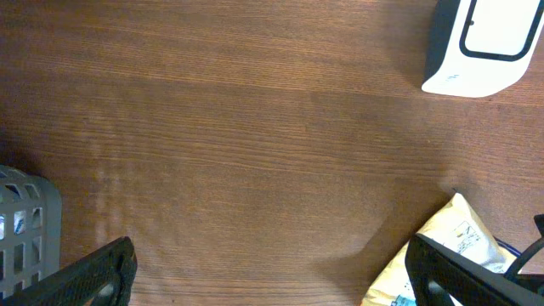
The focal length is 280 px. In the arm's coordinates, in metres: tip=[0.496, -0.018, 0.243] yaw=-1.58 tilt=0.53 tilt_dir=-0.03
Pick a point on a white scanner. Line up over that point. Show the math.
White scanner: pixel (486, 30)
Going straight down, the gripper lands at: (269, 194)
Error right in the picture: about 0.225 m
Error up in the picture: about 0.177 m
Picture right, in the arm's axes = (cos(yaw), sin(yaw)) = (cos(-1.58), sin(-1.58)) = (-0.009, -1.000)
Picture up, in the arm's axes = (-sin(yaw), cos(yaw)) = (1.000, -0.009)
Move = error right * picture right + error up * picture up = 0.225 * (-0.009, -1.000) + 0.177 * (1.000, -0.009) = (0.175, -0.227) m
Goal = tip + move = (0.496, -0.018) + (0.175, -0.227) = (0.671, -0.245) m
Length of the move = sqrt(0.175^2 + (-0.227)^2) = 0.287 m
Lined up before the move (within 0.02 m)? 0.287 >= 0.02, so no
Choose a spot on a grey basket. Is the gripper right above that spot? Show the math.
Grey basket: pixel (31, 204)
Going straight down, the gripper lands at: (269, 194)
Error right in the picture: about -0.253 m
Error up in the picture: about -0.008 m
Picture right, in the arm's axes = (cos(yaw), sin(yaw)) = (cos(-1.58), sin(-1.58)) = (-0.009, -1.000)
Picture up, in the arm's axes = (-sin(yaw), cos(yaw)) = (1.000, -0.009)
Move = error right * picture right + error up * picture up = -0.253 * (-0.009, -1.000) + (-0.008) * (1.000, -0.009) = (-0.006, 0.253) m
Goal = tip + move = (0.496, -0.018) + (-0.006, 0.253) = (0.490, 0.235) m
Length of the move = sqrt((-0.006)^2 + 0.253^2) = 0.253 m
Lined up (within 0.02 m)? 0.253 >= 0.02, so no
